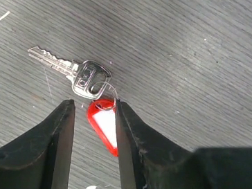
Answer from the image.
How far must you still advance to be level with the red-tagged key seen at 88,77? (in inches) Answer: 1.0in
